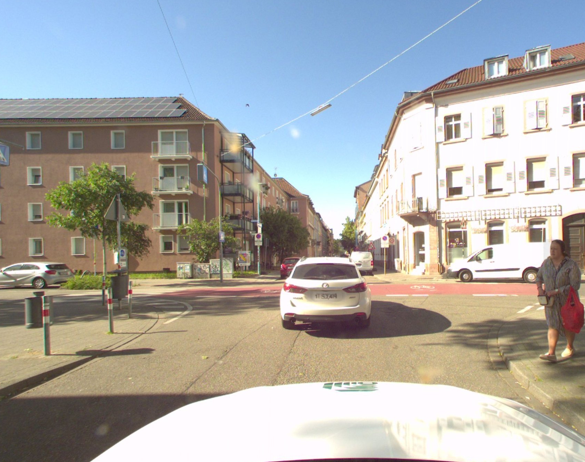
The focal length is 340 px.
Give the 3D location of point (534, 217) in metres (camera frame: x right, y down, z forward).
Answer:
(14.69, -0.88, 18.39)

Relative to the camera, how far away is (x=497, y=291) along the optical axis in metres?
11.3

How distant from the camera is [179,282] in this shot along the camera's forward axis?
21581 mm

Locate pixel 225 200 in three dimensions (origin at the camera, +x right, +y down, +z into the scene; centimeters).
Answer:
(-548, -250, 3061)

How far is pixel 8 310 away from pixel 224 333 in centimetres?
814

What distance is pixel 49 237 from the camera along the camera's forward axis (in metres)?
30.1

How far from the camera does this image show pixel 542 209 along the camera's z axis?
715 inches

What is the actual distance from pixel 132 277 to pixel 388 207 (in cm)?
2393

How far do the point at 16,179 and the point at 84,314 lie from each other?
1078 inches

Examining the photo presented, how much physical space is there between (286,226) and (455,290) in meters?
25.5

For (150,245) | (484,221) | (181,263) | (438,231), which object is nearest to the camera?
(484,221)

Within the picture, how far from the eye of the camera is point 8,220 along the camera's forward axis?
101ft

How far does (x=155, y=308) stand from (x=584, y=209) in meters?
22.1

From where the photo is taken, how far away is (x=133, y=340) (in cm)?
657

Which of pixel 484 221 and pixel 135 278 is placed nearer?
pixel 484 221

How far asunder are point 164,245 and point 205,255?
3.60 meters

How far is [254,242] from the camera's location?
3207 centimetres

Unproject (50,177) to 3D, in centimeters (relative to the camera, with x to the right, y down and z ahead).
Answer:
(-1870, -403, 3040)

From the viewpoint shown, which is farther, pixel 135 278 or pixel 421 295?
pixel 135 278

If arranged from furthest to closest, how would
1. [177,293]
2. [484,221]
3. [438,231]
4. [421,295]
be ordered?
1. [438,231]
2. [484,221]
3. [177,293]
4. [421,295]

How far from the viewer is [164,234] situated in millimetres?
28674

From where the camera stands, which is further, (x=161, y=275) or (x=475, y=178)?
(x=161, y=275)

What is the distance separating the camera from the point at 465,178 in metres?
20.6
